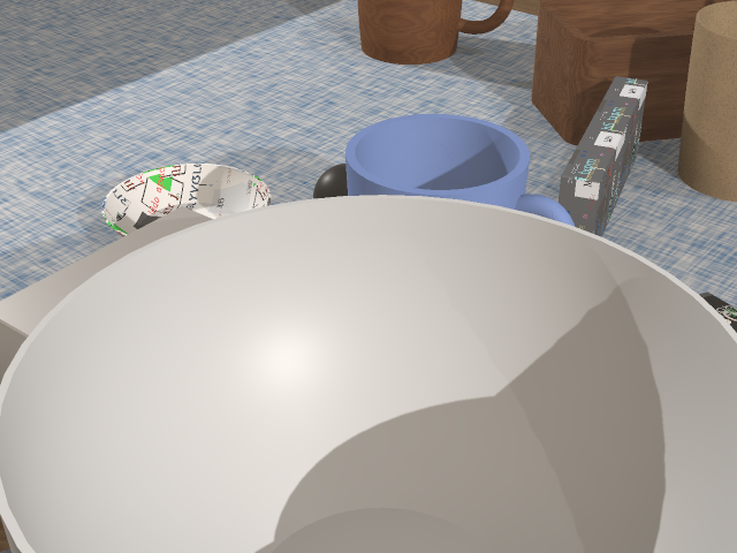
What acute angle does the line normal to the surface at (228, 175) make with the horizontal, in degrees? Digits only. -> 38
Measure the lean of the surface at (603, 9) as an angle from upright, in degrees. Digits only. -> 0
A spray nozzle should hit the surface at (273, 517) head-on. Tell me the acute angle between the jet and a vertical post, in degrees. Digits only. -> 36
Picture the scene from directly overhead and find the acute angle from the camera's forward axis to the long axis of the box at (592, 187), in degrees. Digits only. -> 22
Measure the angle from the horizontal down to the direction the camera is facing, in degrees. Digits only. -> 32
